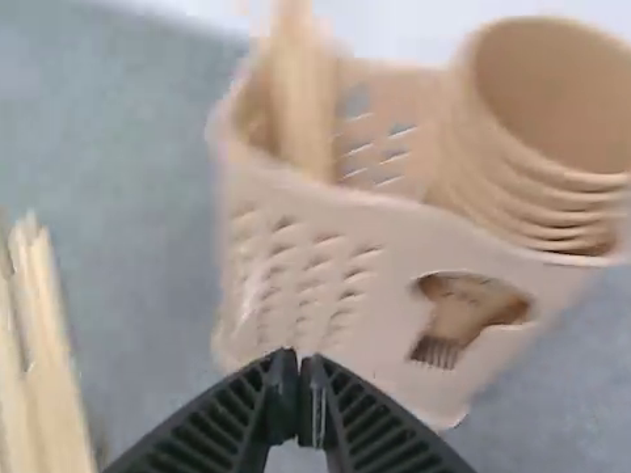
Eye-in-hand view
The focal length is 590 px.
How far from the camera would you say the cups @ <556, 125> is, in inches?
8.6 in or so.
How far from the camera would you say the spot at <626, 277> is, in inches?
15.7 in or so.
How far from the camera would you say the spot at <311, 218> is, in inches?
8.2 in or so.
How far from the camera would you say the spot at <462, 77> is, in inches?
7.1 in or so.
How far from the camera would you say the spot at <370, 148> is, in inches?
10.6 in or so.
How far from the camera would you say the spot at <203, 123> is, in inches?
16.9 in or so.
